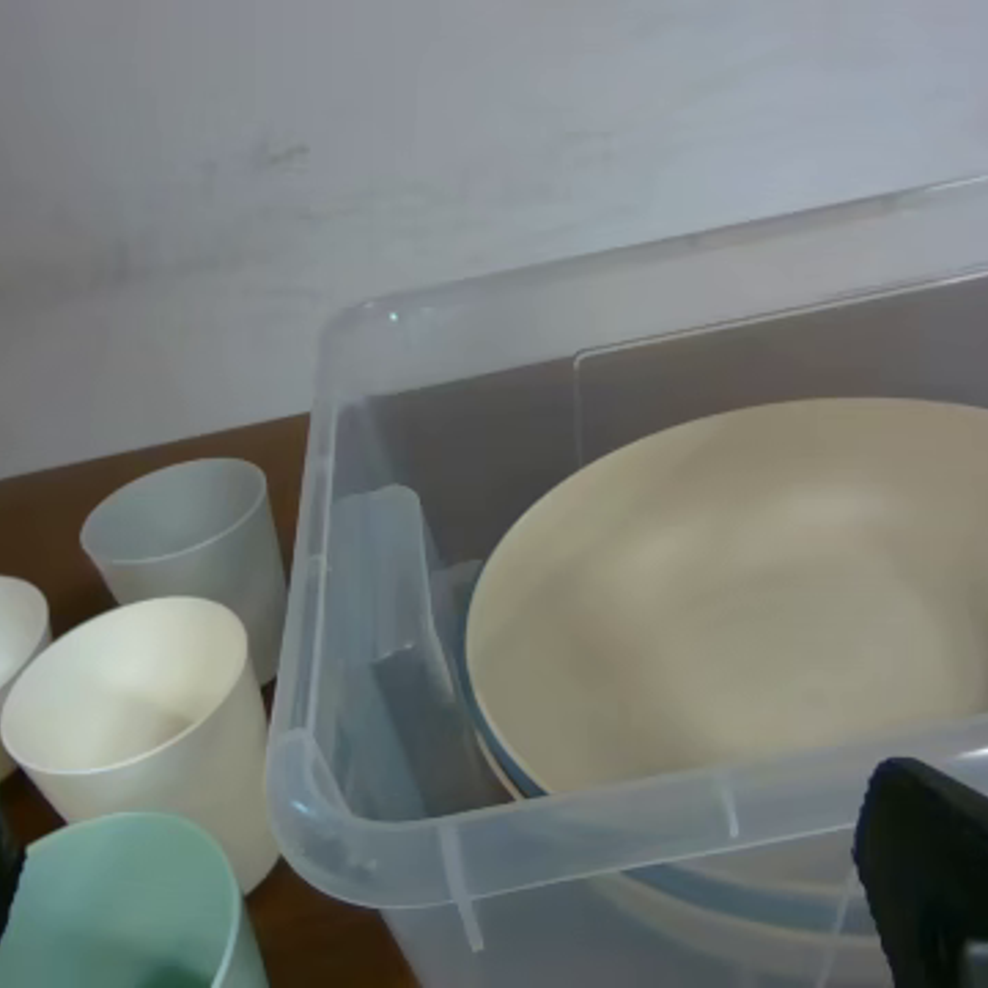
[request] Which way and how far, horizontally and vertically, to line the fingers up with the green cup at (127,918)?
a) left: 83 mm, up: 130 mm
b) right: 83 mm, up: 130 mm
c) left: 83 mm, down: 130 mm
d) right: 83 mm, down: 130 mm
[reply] c
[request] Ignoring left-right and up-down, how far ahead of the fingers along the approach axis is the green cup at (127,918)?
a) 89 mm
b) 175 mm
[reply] a
